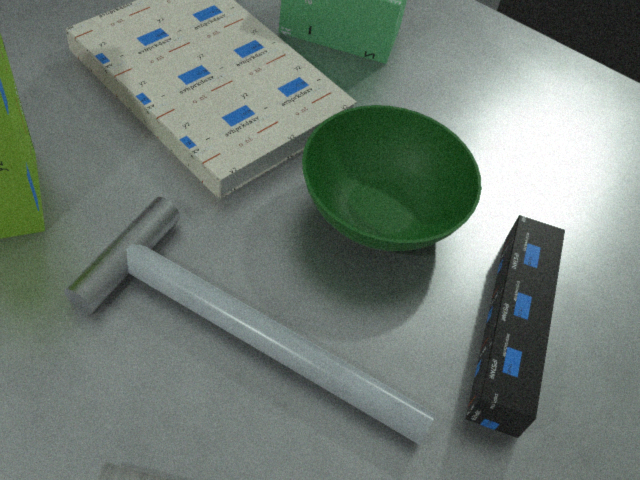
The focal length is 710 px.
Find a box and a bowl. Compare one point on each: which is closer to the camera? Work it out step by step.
Box: at (517, 329), depth ≈ 54.6 cm
Bowl: at (390, 177), depth ≈ 66.8 cm
Compare the depths: 54.6 < 66.8
Answer: box
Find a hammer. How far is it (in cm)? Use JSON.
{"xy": [237, 319], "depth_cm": 53.9}
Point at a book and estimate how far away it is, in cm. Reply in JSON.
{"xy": [209, 84], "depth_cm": 68.1}
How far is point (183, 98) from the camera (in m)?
0.67
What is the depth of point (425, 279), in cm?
61.1
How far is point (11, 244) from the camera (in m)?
0.58
